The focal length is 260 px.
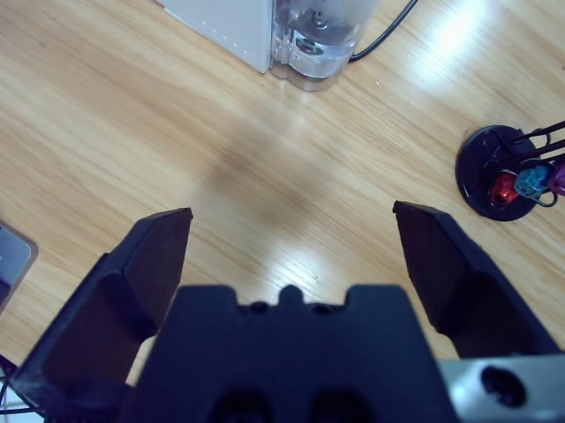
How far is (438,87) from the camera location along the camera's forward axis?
0.987 feet

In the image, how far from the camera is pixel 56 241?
251mm

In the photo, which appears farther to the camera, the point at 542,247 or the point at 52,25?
the point at 542,247

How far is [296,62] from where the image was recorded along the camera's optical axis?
246mm

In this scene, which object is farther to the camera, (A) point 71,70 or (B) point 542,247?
(B) point 542,247

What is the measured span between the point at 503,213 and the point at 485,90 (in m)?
0.149

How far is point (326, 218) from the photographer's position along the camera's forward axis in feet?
0.921

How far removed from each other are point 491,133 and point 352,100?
0.163m

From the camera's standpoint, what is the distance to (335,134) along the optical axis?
28.6cm

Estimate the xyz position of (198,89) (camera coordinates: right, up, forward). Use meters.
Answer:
(-0.095, 0.140, 0.272)

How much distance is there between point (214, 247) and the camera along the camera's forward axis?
0.267 meters

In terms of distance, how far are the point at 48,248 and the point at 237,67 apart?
0.858 feet

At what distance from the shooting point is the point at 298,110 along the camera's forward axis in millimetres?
283

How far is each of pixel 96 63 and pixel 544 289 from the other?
0.559m

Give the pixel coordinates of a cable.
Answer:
(386, 33)

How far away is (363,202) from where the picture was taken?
0.286 metres

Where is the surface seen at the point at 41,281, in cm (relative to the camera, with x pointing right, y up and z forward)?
(-23.9, -5.6, 24.8)
